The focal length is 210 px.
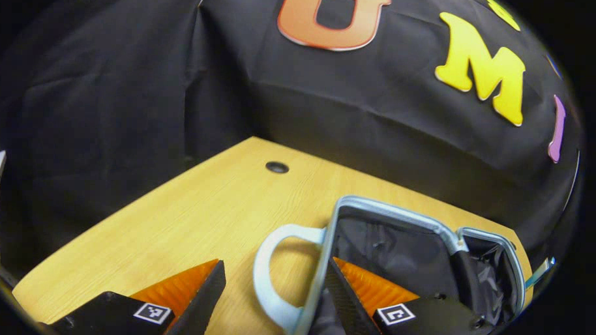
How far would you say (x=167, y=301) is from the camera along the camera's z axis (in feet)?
0.220

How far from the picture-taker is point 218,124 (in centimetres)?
55.6

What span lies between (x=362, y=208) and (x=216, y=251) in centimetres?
22.6

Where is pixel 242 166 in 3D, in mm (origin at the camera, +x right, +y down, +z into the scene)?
(-115, -3, 419)

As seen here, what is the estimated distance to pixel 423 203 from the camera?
494mm

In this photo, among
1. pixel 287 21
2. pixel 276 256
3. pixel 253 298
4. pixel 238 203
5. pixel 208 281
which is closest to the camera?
pixel 208 281

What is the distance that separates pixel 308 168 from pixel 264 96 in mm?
247

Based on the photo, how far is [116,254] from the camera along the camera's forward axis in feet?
0.504

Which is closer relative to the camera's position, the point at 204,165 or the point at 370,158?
the point at 204,165

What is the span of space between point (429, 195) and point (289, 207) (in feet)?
1.449

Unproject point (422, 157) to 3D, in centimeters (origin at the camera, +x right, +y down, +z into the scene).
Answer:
(33.3, -3.4, 47.8)

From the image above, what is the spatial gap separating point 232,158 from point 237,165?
3.4 centimetres

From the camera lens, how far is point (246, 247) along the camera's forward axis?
243 mm

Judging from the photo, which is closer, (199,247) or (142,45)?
(199,247)

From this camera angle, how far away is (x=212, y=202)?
0.299 metres

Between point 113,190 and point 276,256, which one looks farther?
point 113,190

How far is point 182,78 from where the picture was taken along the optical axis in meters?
0.427

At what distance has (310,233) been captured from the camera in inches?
9.32

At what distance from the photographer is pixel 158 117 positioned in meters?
0.420

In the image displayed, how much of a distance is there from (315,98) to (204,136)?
34.0cm

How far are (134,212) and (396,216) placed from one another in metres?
0.407

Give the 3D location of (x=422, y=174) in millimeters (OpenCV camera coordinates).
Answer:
(346, 19, 500)

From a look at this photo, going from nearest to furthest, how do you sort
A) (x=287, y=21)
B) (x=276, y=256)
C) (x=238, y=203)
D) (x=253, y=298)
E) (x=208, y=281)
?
(x=208, y=281), (x=253, y=298), (x=276, y=256), (x=238, y=203), (x=287, y=21)
